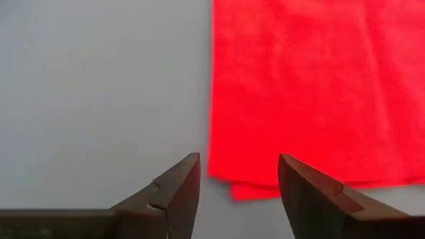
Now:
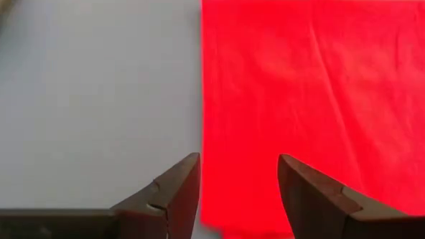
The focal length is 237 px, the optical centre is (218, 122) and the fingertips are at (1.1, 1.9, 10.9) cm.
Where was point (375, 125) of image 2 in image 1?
[416, 73]
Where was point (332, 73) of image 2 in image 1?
[371, 7]
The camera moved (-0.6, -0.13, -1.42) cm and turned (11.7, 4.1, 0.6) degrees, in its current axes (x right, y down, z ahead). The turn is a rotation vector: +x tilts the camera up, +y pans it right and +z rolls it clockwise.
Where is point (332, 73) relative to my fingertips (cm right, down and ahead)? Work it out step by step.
Same point in image 1: (371, 7)
Lens distortion: small
Without the rotation = (371, 7) rotated by (-11.7, -4.1, -0.6) degrees = (337, 64)
Shift in y = 64 - 73 = -9 px, too small to triangulate
Depth by eye ≈ 19.8 cm
Right of the camera = (x - centre x) * depth / focal length = (332 - 218) * 19.8 / 237 = 9.5 cm
Down from the camera = (y - centre y) * depth / focal length = (73 - 122) * 19.8 / 237 = -4.1 cm
From the fingertips = (right, down, depth) - fingertips = (9.5, -4.1, 19.8) - (1.1, 1.9, 10.9) = (8.4, -6.0, 8.9) cm
Would the fingertips close on that exact spot? no
